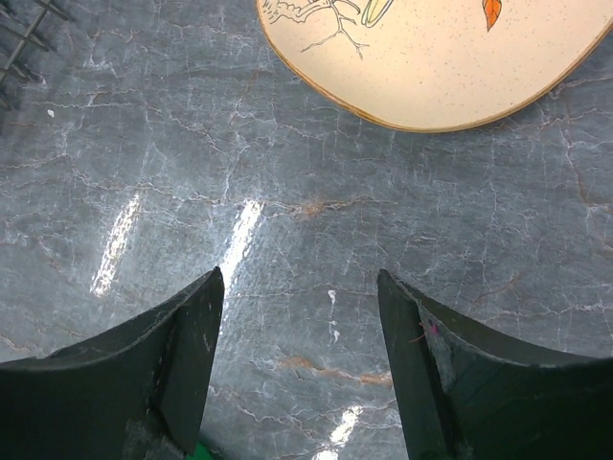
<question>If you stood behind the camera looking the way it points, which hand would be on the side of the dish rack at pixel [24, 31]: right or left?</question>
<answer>left</answer>
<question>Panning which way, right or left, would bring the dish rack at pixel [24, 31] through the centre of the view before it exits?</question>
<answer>left</answer>
